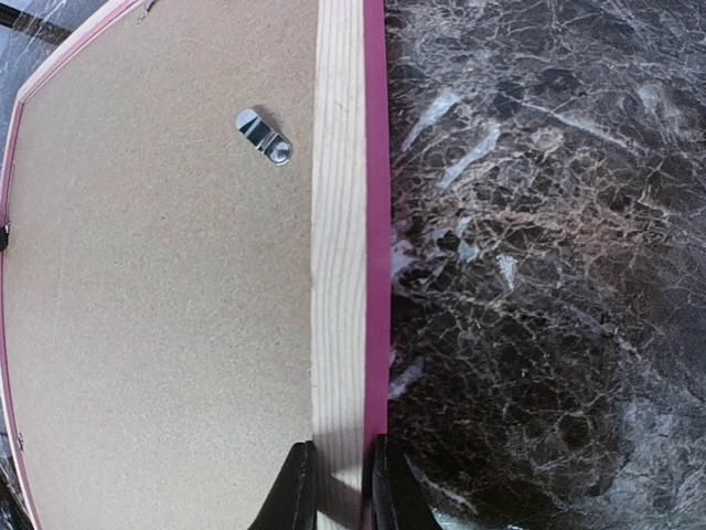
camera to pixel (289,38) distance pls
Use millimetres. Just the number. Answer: 114
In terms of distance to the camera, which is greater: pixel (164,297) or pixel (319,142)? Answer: pixel (164,297)
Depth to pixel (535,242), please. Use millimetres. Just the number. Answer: 88
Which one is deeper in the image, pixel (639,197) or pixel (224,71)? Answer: pixel (224,71)
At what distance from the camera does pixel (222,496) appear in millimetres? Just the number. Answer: 117
